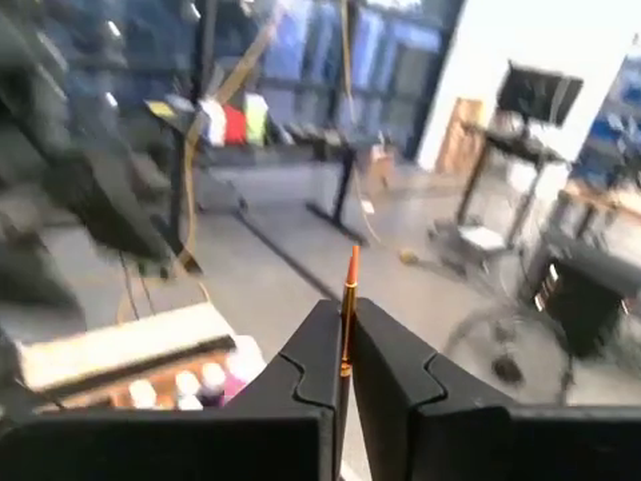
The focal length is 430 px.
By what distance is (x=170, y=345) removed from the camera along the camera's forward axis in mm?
760

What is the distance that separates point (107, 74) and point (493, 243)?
326.6cm

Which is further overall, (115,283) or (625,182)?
(625,182)

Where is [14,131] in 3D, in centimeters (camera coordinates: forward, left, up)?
(20.6, 15.2, 5.4)

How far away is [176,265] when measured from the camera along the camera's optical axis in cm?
254.4

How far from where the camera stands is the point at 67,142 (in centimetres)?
22.0

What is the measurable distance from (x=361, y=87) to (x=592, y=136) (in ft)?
7.983

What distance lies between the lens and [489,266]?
3.347m

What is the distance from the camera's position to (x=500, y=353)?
174.4 centimetres

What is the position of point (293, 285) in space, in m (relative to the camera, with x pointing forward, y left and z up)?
(2.613, 0.168, -0.271)

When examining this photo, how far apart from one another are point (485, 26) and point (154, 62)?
353.2 centimetres

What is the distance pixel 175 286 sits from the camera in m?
2.348

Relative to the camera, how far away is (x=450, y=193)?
193.42 inches

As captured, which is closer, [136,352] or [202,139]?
[136,352]

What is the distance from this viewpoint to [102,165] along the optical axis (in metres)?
0.222

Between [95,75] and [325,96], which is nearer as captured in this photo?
[95,75]

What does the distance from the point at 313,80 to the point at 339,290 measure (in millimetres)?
2540
